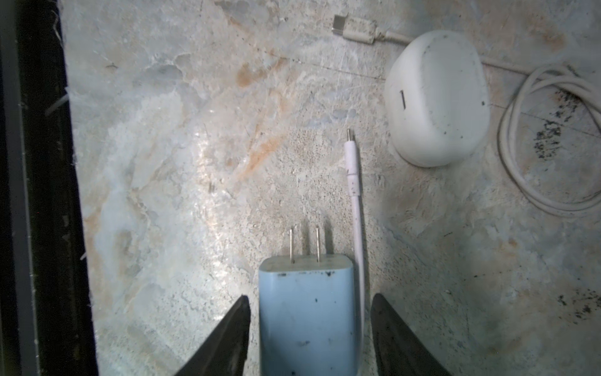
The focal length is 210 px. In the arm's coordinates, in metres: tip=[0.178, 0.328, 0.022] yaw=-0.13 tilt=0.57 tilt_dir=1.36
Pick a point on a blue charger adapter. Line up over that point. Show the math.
Blue charger adapter: pixel (305, 325)
Going straight down, the gripper lands at: (307, 306)
Offset right in the image ≈ -0.001 m
Offset up in the image ≈ -0.005 m
Image right, in the arm's axes = (cos(yaw), sin(yaw)) = (cos(-0.13), sin(-0.13)) = (0.992, -0.130)
Image up, in the arm's axes = (-sin(yaw), cos(yaw)) = (0.130, 0.992)
Move = offset right × image right + offset up × image up = -0.001 × (0.992, -0.130) + (-0.005) × (0.130, 0.992) = (-0.002, -0.005) m
Target = tip + move = (0.178, 0.328) + (-0.002, -0.005) = (0.176, 0.323) m
Length of the move = √((-0.002)² + (-0.005)²) = 0.005 m
Already lined up (within 0.02 m)? 0.005 < 0.02, so yes
